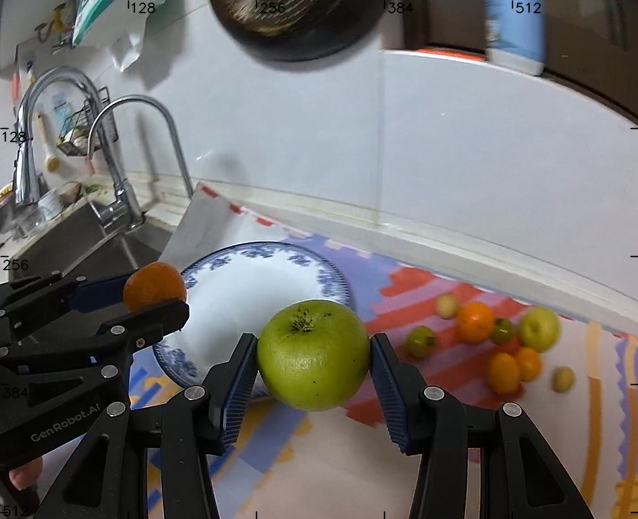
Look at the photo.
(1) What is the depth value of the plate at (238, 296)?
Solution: I'd say 30.6 cm.
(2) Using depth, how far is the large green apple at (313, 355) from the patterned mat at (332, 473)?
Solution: approx 14.0 cm
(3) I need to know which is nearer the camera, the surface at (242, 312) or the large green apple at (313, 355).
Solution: The large green apple at (313, 355) is the nearer one.
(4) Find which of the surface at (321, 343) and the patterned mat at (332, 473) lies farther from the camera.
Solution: The patterned mat at (332, 473) is more distant.
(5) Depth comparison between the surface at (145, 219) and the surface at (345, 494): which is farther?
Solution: My answer is the surface at (145, 219).
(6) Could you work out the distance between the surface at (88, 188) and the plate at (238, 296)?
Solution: I get 91.4 cm.
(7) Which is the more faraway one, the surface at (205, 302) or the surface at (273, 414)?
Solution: The surface at (205, 302).
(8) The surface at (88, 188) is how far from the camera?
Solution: It's 73.4 cm away.
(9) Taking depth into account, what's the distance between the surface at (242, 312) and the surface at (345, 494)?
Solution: Best guess: 20.6 cm.
